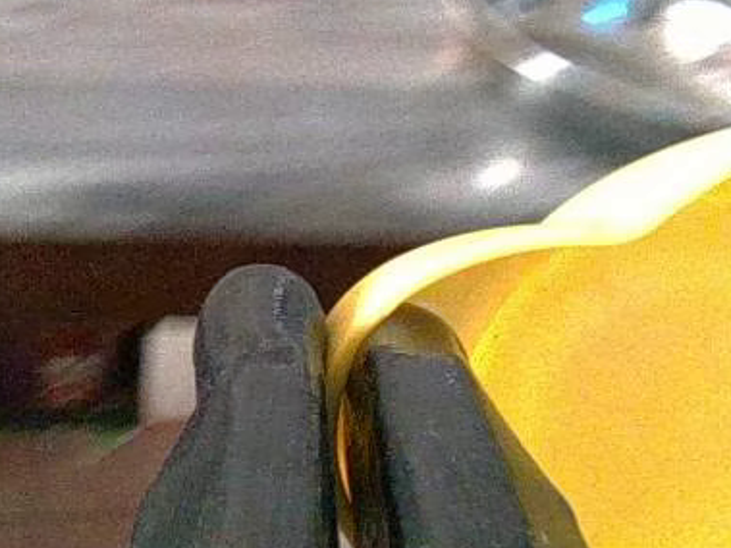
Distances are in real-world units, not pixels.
The estimated distance from the spot at (101,33) to the spot at (137,82) is 0.042 m.
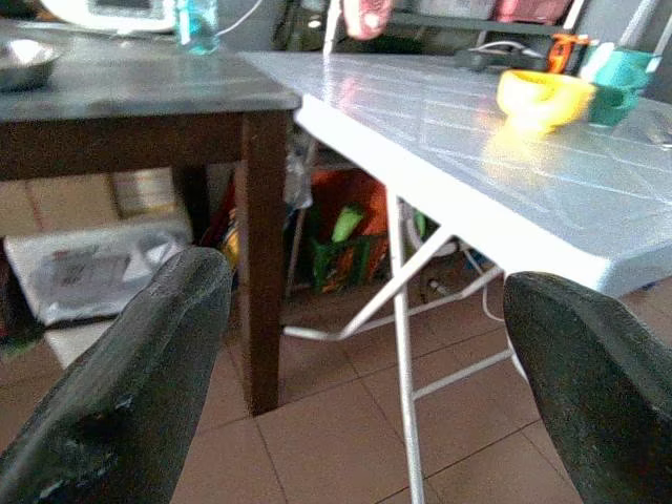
The estimated distance from the spot at (541,318) to the spot at (548,295) is 0.005 m.
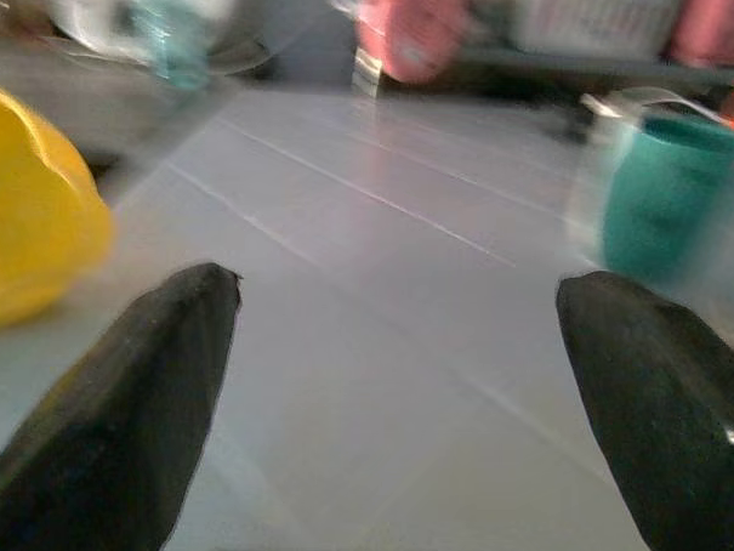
The estimated distance from the spot at (314,498) to the spot at (692,17) is 0.842 m.
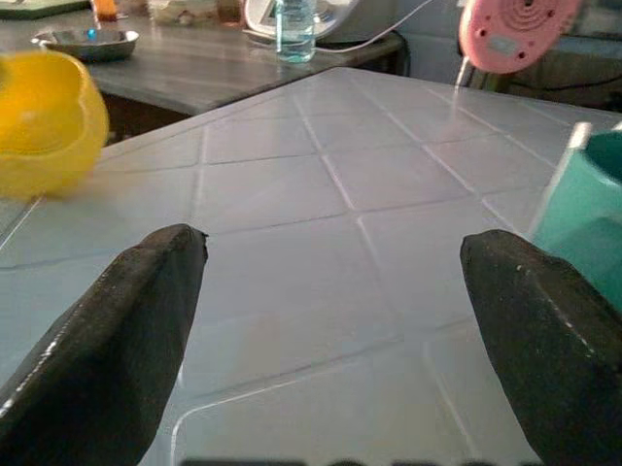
The estimated distance from the spot at (124,385) to the spot at (397,354) is 0.137 m.
